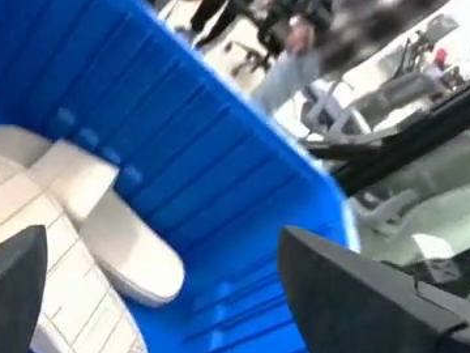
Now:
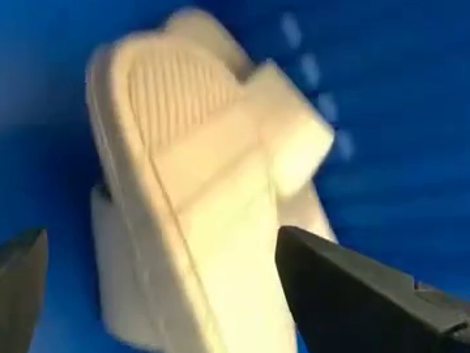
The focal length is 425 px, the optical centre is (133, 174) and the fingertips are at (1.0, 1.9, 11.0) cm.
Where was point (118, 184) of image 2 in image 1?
out of view
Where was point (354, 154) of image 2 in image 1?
[143, 177]
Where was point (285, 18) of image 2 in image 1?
[60, 112]
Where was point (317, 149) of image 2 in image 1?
[105, 181]
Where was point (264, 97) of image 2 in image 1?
[55, 162]
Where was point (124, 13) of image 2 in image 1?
out of view
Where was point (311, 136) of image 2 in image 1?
[99, 175]
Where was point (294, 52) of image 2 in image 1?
[75, 129]
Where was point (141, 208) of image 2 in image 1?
out of view
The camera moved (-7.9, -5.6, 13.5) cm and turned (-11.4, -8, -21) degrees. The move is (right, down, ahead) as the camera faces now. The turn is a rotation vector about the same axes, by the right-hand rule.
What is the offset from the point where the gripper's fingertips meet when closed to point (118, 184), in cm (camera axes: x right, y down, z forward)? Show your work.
Match in image 1: out of view, so can't triangulate
Estimated depth ≈ 15.1 cm
Right of the camera = (x - centre x) × depth / focal length = (118 - 133) × 15.1 / 425 = -0.5 cm
Down from the camera = (y - centre y) × depth / focal length = (184 - 174) × 15.1 / 425 = 0.4 cm
From the fingertips = (right, down, depth) - fingertips = (-0.5, 0.4, 15.1) - (1.0, 1.9, 11.0) = (-1.5, -1.5, 4.1) cm
Between the fingers? no
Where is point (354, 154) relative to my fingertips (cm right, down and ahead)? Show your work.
Match in image 1: (143, 177)
Lens distortion: small
Without the rotation = (143, 177) rotated by (11.4, 8, 21) degrees = (216, 107)
Shift in x = 216 - 354 = -138 px
Pixels from centre = 216 - 133 = 83 px
Depth = (focal length × move right - pixels from centre × move ahead) / shift = (425 × (-7.9) - 83 × 13.5) / (-138) = (-3357.5 - 1120.5) / (-138) = -4478 / (-138) = 32.4 cm
Right of the camera ≈ 17.0 cm
Down from the camera ≈ -1.5 cm
From the fingertips = (right, down, depth) - fingertips = (17.0, -1.5, 32.4) - (1.0, 1.9, 11.0) = (16.0, -3.4, 21.4) cm
Between the fingers? no
